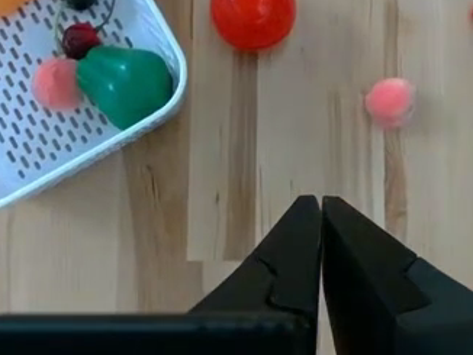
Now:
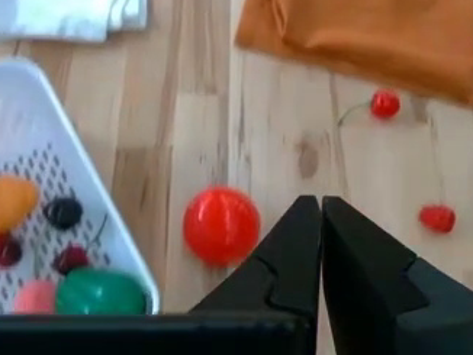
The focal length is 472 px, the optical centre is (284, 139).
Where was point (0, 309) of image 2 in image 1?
[22, 87]
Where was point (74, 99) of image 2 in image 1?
out of view
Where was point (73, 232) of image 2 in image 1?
[91, 13]
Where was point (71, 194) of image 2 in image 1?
out of view
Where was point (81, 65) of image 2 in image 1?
out of view
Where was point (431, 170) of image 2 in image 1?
out of view
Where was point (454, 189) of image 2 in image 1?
out of view
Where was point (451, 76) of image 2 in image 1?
out of view
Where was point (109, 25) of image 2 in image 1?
out of view
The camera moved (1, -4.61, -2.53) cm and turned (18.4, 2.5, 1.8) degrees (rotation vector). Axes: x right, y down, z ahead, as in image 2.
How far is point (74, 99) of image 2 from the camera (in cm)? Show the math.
In image 1: out of view, so can't triangulate
Depth by eye ≈ 37.9 cm
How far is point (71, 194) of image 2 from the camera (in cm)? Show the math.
In image 1: out of view, so can't triangulate
Depth by eye ≈ 34.8 cm
